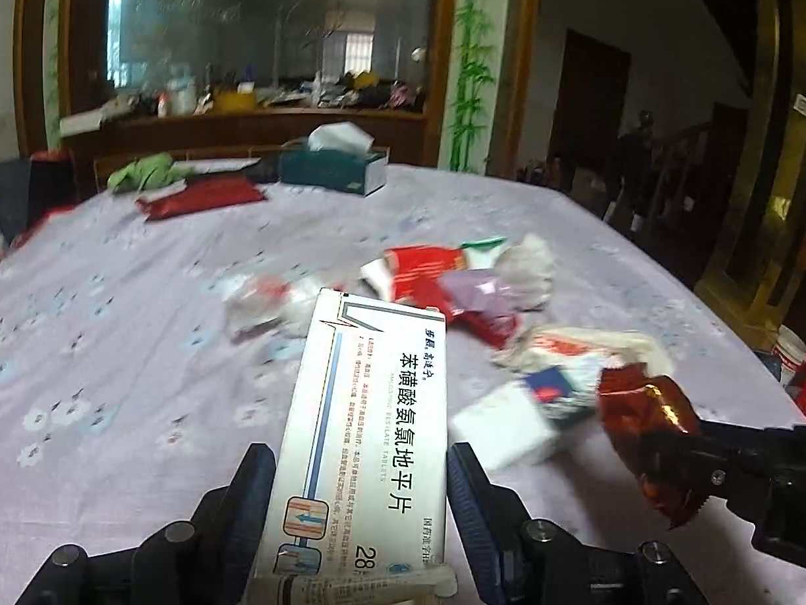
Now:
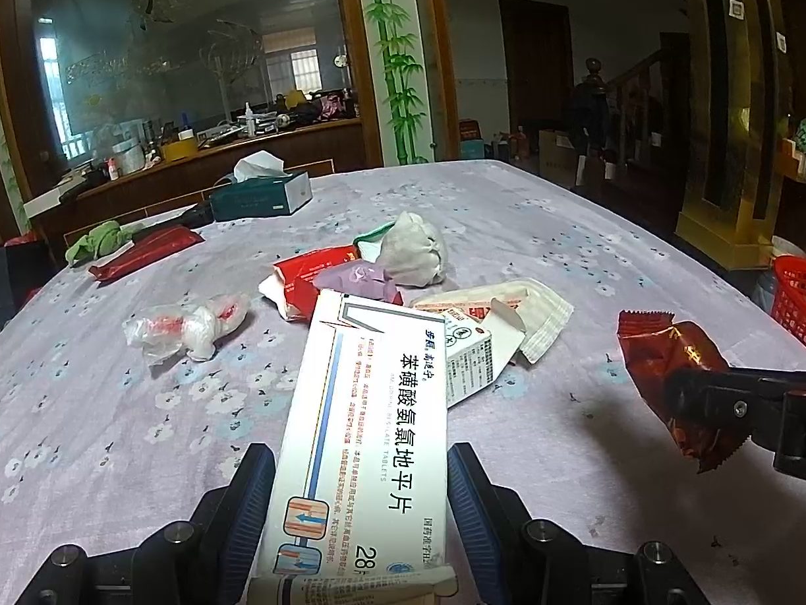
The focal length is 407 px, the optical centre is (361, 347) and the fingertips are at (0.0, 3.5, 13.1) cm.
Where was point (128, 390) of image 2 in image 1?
[199, 353]
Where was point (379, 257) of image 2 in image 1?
[493, 270]
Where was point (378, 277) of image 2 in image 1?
[507, 294]
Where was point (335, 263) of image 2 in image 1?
[448, 265]
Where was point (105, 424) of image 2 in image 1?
[172, 390]
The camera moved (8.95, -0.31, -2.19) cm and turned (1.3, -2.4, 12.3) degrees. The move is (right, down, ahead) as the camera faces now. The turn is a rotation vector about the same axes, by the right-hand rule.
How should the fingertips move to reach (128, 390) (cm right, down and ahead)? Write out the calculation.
In image 1: (199, 353)
Lens distortion: too large to triangulate
Depth ≈ 27.5 cm
Right of the camera ≈ -17.9 cm
Down from the camera ≈ 3.4 cm
From the fingertips = (right, down, depth) - fingertips = (-17.9, 3.4, 27.5) - (0.0, 3.5, 13.1) = (-17.9, -0.1, 14.4) cm
Between the fingers? no
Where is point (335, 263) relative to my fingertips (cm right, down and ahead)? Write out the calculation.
In image 1: (448, 265)
Lens distortion: small
Corrected for the turn = (448, 265) rotated by (-1.3, 2.4, -12.3) degrees = (447, 255)
Parallax in x = 447 - 335 = 112 px
Pixels from centre = 447 - 361 = 86 px
Depth = (focal length · move right - pixels from centre · move ahead) / parallax = (407 · 8.95 - 86 · (-2.19)) / 112 = (3642.65 - (-188.34)) / 112 = 3830.99 / 112 = 34.2 cm
Right of the camera = (x - centre x) · depth / focal length = (335 - 361) · 34.2 / 407 = -2.2 cm
Down from the camera = (y - centre y) · depth / focal length = (263 - 347) · 34.2 / 407 = -7.1 cm
From the fingertips = (right, down, depth) - fingertips = (-2.2, -7.1, 34.2) - (0.0, 3.5, 13.1) = (-2.2, -10.6, 21.1) cm
Between the fingers? no
